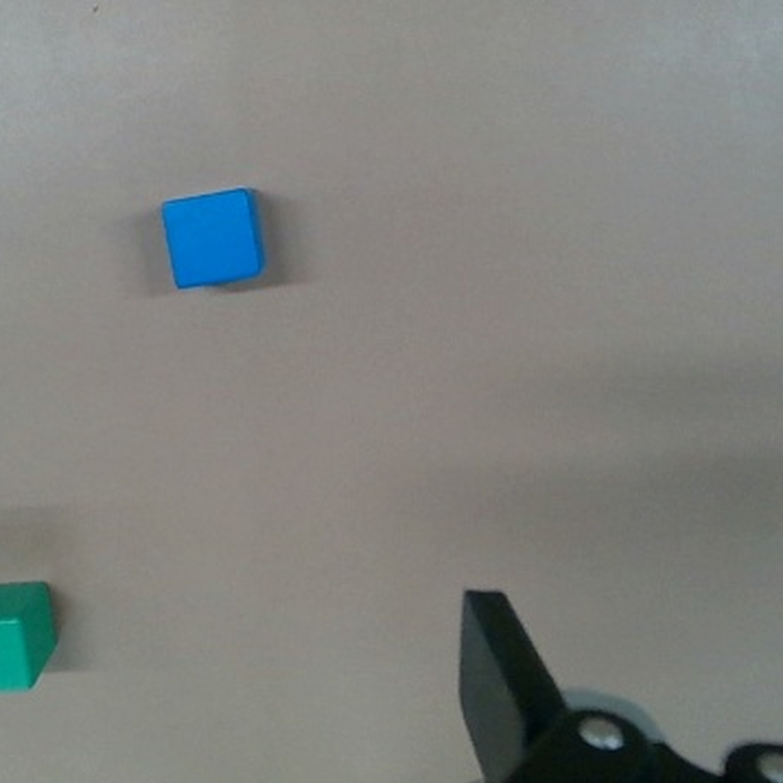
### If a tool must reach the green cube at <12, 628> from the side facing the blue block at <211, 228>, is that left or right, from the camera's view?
right

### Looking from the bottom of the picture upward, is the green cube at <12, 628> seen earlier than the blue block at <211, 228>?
yes

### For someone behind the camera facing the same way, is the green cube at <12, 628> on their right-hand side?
no

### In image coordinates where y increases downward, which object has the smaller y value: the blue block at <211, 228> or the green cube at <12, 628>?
the blue block

